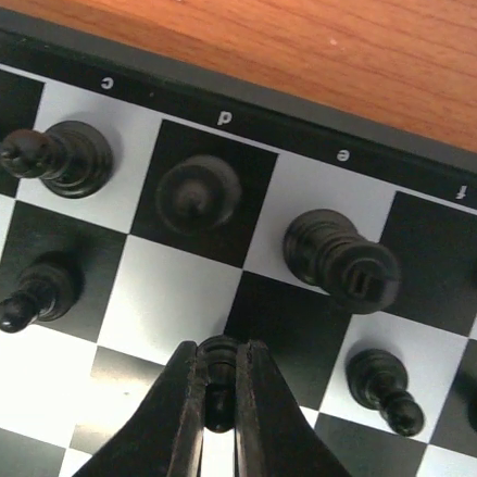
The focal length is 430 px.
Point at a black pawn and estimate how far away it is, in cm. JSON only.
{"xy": [376, 376], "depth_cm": 10.5}
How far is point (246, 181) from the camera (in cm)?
11.1
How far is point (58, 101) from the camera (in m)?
0.110
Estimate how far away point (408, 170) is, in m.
0.109
